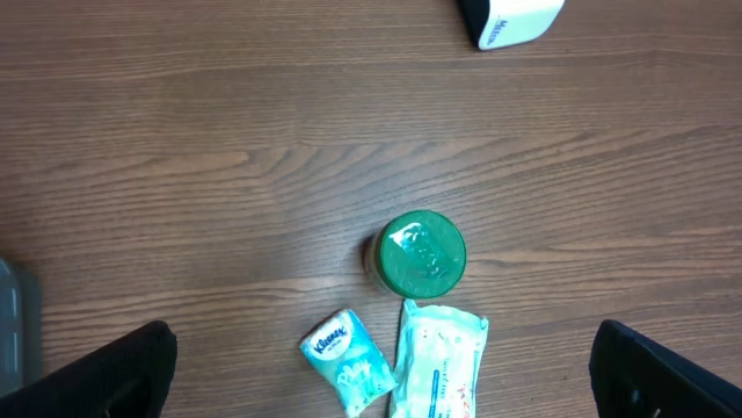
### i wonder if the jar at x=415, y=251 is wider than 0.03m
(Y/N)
Y

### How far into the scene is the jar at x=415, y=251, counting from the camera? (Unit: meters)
0.270

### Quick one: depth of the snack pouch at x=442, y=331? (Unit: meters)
0.325

